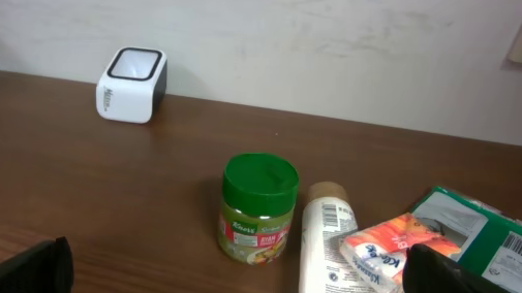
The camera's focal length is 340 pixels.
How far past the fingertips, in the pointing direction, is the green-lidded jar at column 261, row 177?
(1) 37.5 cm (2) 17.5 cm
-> (2)
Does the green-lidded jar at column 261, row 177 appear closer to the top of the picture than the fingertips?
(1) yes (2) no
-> (1)
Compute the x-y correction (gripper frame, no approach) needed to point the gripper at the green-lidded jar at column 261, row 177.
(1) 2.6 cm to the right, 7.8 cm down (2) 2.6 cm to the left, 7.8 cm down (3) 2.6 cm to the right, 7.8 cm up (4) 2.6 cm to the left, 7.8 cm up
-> (1)
